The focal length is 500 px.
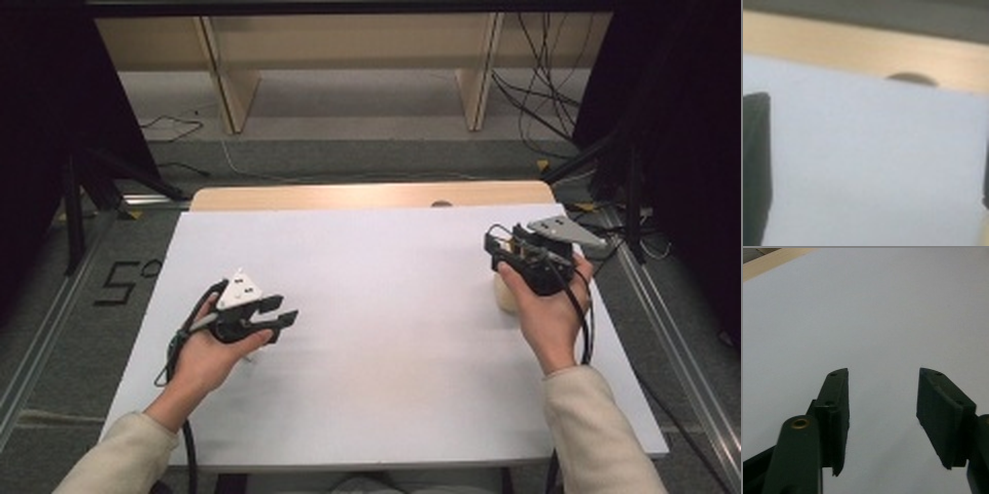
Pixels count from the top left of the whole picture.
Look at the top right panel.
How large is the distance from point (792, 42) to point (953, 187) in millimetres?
216

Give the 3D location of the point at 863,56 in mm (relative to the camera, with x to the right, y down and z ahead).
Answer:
(-3, -58, 433)

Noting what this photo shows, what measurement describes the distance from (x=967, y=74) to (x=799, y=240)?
0.699 ft

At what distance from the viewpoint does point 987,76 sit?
41.7cm

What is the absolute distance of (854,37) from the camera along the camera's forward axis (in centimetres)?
45.5

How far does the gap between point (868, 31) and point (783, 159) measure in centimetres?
19.0

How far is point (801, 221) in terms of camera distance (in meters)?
0.285

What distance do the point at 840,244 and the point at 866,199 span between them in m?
0.034

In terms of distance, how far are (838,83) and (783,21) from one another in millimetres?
132

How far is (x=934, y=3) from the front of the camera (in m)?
1.846

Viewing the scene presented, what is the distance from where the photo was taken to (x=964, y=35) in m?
1.680

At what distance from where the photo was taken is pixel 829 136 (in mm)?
335

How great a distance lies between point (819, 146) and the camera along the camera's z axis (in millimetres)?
329

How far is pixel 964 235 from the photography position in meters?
0.281

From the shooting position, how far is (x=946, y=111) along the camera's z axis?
0.357 metres

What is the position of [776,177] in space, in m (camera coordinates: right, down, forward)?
(-0.056, 0.034, 0.308)

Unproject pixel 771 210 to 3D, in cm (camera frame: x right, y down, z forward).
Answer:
(-5.5, 5.0, 29.0)
